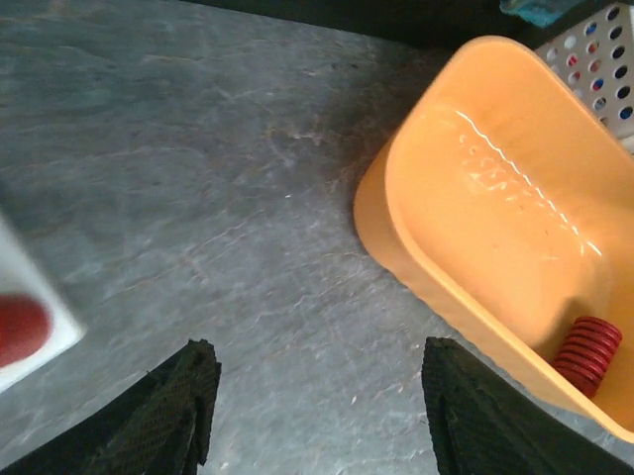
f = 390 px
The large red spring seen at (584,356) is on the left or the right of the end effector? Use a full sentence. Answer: With the gripper as reference, the large red spring seen at (584,356) sits to the right.
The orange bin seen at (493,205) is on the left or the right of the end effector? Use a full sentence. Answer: With the gripper as reference, the orange bin seen at (493,205) sits to the right.
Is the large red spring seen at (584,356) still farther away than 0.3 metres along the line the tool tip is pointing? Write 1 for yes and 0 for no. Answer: 0
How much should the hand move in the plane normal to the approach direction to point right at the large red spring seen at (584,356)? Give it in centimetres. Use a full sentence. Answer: The in-plane displacement from the gripper axis to the large red spring seen at (584,356) amounts to 17.9 centimetres right and 11.4 centimetres down.
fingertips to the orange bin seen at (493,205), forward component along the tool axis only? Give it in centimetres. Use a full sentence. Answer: The orange bin seen at (493,205) lies ahead of the gripper tips, along the gripper axis, by 20.6 centimetres.
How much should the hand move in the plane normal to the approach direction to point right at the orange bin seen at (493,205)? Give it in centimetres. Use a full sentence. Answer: The alignment correction needed for the orange bin seen at (493,205) in the end effector's frame is 12.7 centimetres right and 3.0 centimetres down.
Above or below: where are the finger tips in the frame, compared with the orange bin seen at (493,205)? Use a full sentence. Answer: The finger tips appear below the orange bin seen at (493,205) in the frame.
